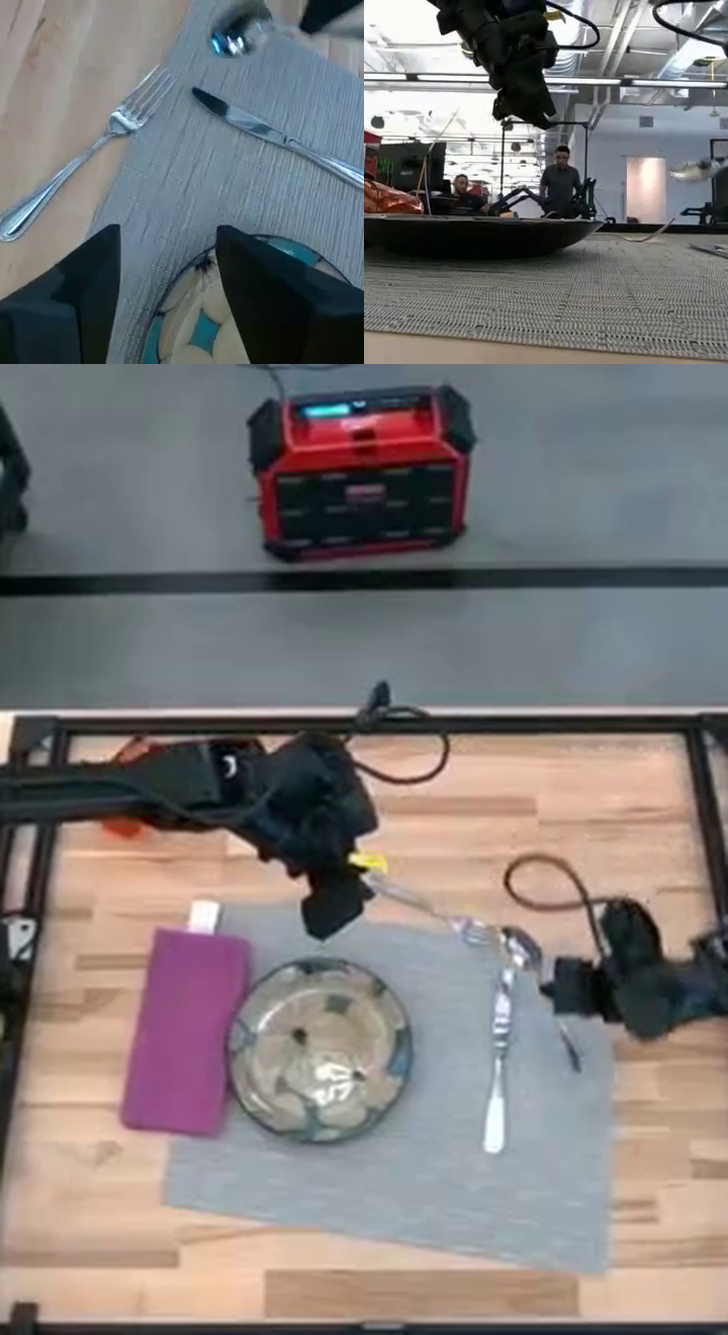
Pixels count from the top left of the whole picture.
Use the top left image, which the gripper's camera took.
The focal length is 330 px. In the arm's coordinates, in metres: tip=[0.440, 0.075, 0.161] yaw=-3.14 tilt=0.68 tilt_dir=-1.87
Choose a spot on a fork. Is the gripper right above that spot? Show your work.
Fork: pixel (87, 152)
Spot straight below the gripper: (109, 267)
Error right in the picture ≈ -0.022 m
Error up in the picture ≈ 0.093 m
Picture right, in the arm's axes = (cos(yaw), sin(yaw)) = (cos(-3.14), sin(-3.14)) = (-1.000, -0.002)
Picture up, in the arm's axes = (-sin(yaw), cos(yaw)) = (0.002, -1.000)
Move = error right * picture right + error up * picture up = -0.022 * (-1.000, -0.002) + 0.093 * (0.002, -1.000) = (0.022, -0.093) m
New position = tip + move = (0.440, 0.075) + (0.022, -0.093) = (0.462, -0.018) m
Distance to move = sqrt(0.022^2 + (-0.093)^2) = 0.096 m
Lined up (within 0.02 m)? 0.096 >= 0.02, so no
